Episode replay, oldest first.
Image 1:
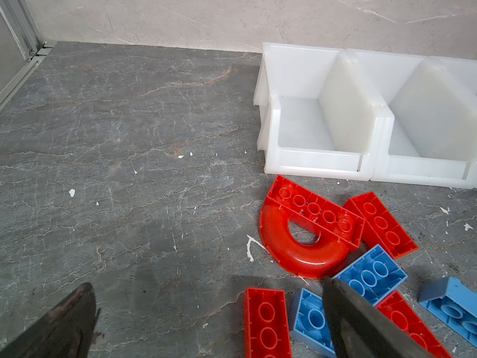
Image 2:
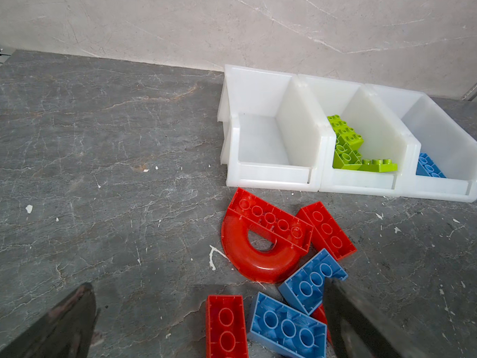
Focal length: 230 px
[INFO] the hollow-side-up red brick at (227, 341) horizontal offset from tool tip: Right 1.3 cm
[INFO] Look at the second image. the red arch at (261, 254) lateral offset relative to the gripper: Right 5.5 cm
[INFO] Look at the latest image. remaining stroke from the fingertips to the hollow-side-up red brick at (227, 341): 5.0 cm
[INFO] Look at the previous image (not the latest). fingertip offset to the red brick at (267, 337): Right 4.3 cm, down 10.2 cm and forward 4.3 cm
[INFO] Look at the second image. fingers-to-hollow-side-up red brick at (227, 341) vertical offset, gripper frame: Down 11.8 cm
